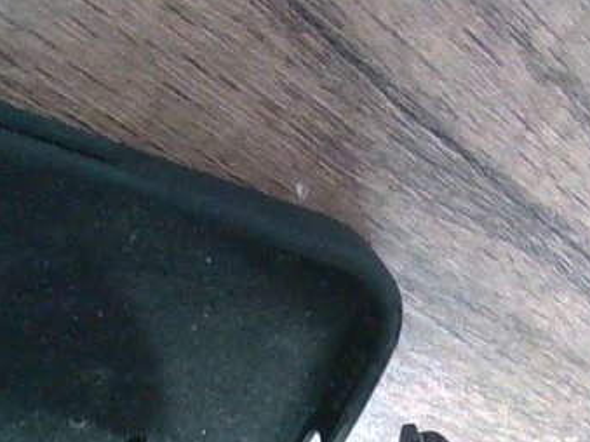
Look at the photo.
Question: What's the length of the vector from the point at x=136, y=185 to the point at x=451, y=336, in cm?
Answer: 6 cm

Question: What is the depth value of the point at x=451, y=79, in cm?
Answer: 9 cm

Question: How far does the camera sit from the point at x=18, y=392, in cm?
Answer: 9 cm

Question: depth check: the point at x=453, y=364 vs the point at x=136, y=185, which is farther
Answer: the point at x=453, y=364

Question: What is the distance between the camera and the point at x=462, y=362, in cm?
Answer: 11 cm

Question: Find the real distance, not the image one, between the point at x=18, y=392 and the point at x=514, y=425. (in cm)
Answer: 8 cm

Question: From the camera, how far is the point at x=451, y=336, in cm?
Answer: 11 cm

